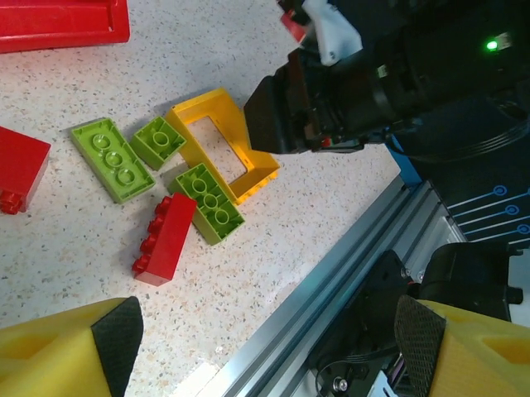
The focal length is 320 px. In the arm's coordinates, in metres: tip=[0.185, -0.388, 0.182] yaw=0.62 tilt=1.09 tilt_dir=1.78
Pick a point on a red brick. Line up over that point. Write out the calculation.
Red brick: pixel (164, 238)
Where the gripper would land: (120, 341)
Error right in the image ≈ 0.008 m
Error up in the image ≈ 0.065 m
Image right, in the arm's axes = (cos(yaw), sin(yaw)) = (cos(0.62), sin(0.62)) = (0.814, 0.581)
Image up, in the arm's axes = (-sin(yaw), cos(yaw)) = (-0.581, 0.814)
Move = error right · image right + error up · image up = 0.008 · (0.814, 0.581) + 0.065 · (-0.581, 0.814) = (-0.031, 0.058) m
Goal = tip + move = (0.185, -0.388) + (-0.031, 0.058) = (0.154, -0.330) m
Distance to move = √((-0.031)² + 0.058²) = 0.066 m
Lined up before moving (within 0.02 m)? 0.066 ≥ 0.02, so no
